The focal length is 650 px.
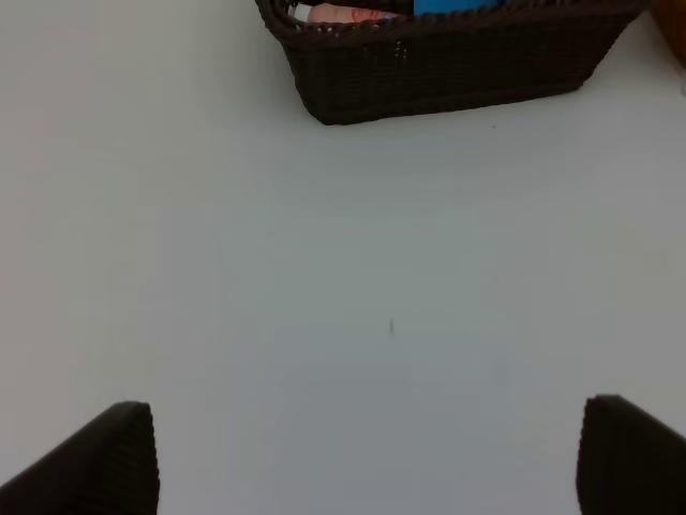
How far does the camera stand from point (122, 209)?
38.3 cm

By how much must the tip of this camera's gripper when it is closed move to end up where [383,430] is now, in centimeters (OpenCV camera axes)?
(1.3, 5.1, 18.9)

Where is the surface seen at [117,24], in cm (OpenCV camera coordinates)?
(-16.7, -17.1, 47.2)

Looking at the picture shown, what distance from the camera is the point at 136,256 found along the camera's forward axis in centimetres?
36.6

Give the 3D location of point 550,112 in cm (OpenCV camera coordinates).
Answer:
(13.1, -9.7, 42.5)

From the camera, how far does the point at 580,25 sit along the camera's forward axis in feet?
1.14

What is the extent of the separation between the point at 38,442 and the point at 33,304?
76 millimetres

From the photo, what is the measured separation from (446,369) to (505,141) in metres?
0.16

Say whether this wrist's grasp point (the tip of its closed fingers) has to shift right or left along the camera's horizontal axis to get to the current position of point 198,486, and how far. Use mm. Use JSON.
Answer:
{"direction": "left", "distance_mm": 71}

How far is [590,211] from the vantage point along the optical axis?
0.38m

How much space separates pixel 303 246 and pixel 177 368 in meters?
0.10

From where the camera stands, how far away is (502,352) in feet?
1.10

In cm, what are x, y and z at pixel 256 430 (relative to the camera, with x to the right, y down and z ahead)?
(-4.4, 8.1, 31.2)

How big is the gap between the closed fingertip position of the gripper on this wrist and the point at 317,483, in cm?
18.8

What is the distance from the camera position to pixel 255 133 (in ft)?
1.36

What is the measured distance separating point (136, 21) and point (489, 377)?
0.35 metres

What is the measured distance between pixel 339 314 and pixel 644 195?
197 millimetres

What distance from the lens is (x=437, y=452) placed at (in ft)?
1.00

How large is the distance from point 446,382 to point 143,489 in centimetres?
22.7

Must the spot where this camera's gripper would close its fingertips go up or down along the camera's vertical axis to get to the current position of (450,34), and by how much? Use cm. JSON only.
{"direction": "up", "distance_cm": 14.7}

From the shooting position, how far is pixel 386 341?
0.34 metres

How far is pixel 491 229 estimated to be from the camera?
37.6 centimetres
